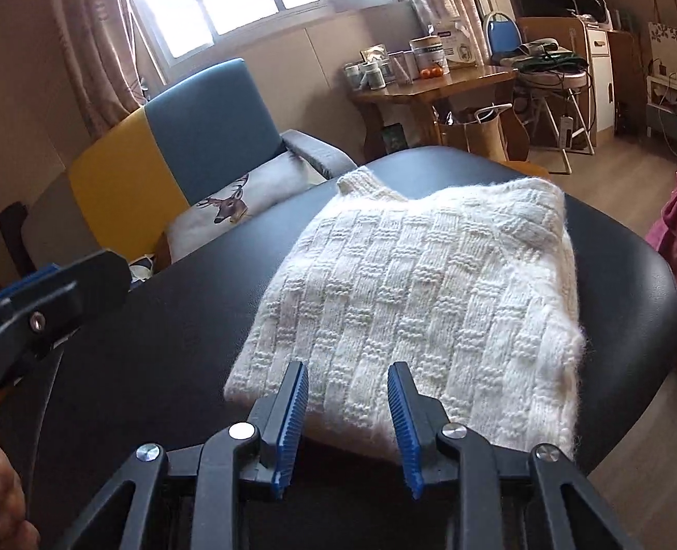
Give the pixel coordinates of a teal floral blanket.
I don't see the teal floral blanket anywhere in the frame.

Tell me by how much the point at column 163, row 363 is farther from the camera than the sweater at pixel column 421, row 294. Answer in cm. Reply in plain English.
The point at column 163, row 363 sits 14.9 centimetres further back.

